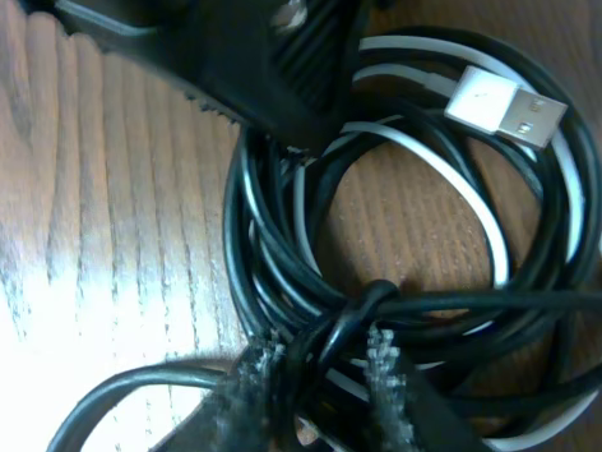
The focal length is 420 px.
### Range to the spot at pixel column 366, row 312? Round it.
About 10 cm.

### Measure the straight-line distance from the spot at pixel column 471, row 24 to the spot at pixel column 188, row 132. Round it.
About 10 cm.

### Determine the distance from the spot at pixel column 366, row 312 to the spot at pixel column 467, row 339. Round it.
About 3 cm.

